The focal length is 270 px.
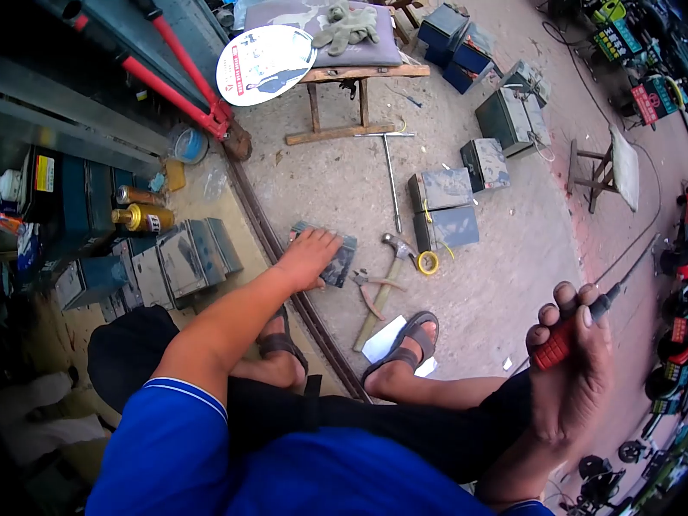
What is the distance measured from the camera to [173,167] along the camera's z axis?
65.3 cm

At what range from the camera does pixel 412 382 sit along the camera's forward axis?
1.672ft

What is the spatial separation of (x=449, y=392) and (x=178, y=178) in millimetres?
865

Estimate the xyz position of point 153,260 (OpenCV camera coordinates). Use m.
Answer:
(-0.435, 0.011, 0.490)

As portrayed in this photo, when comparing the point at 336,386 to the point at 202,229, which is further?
the point at 336,386

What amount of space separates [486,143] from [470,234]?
0.912 feet

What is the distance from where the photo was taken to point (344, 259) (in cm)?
57.2

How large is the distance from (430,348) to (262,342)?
446 millimetres

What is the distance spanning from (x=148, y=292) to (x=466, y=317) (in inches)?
34.85

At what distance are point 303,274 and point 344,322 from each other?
10.69 inches

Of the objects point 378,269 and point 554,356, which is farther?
point 378,269

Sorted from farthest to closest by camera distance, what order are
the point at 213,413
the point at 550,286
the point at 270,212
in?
the point at 550,286, the point at 270,212, the point at 213,413

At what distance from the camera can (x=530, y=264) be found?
0.750 metres

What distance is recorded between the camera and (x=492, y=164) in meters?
0.637

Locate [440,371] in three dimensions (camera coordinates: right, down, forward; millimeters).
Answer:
(296, 355, 730)

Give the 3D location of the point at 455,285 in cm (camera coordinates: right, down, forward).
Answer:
(33.5, 8.5, 74.6)

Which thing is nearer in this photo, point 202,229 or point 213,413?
point 213,413

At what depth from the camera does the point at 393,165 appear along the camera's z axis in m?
0.714

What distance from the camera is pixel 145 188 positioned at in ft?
2.032

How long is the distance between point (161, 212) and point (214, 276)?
0.310 metres

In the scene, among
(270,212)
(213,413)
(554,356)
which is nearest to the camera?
(554,356)

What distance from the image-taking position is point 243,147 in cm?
60.7

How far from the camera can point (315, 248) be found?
51.8 centimetres
